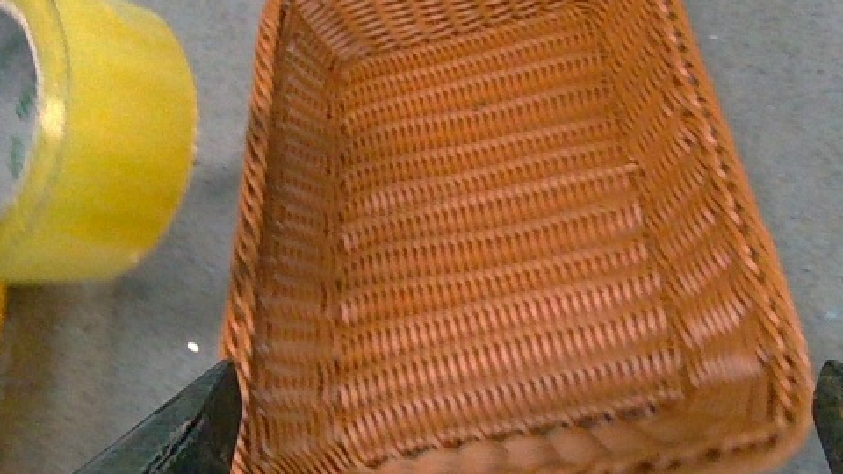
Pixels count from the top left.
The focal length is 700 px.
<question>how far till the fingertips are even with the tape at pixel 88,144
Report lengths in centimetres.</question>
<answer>The tape at pixel 88,144: 12.4 centimetres.</answer>
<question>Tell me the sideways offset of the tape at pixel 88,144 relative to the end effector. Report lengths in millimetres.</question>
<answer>Estimate: 123 millimetres to the left.</answer>
